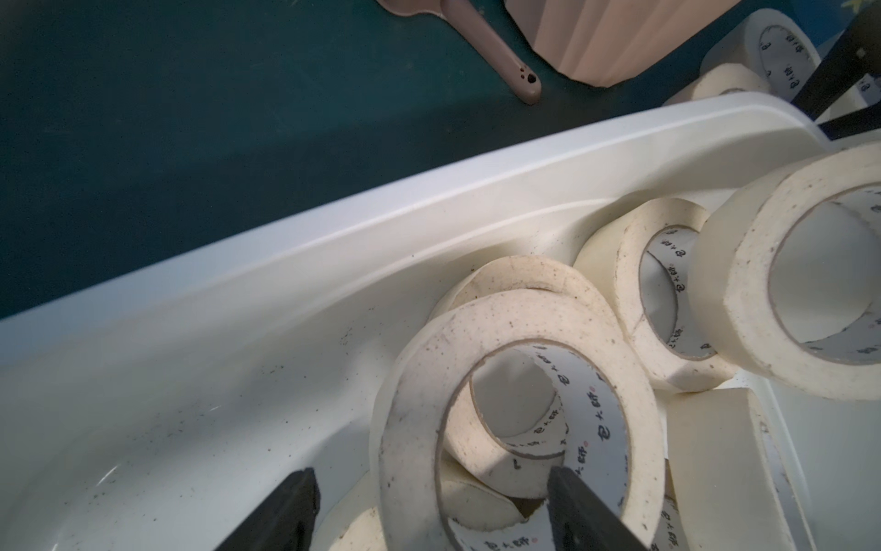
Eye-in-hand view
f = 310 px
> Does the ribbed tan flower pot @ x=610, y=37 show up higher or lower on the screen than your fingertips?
In the image, the ribbed tan flower pot @ x=610, y=37 appears higher than the fingertips.
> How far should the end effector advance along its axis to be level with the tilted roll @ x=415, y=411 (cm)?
About 0.7 cm along the axis.
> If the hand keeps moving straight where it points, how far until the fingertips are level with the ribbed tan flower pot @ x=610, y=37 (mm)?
Around 183 mm to go.
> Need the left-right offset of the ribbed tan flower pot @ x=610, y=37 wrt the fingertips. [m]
Roughly 0.112 m right for the ribbed tan flower pot @ x=610, y=37.
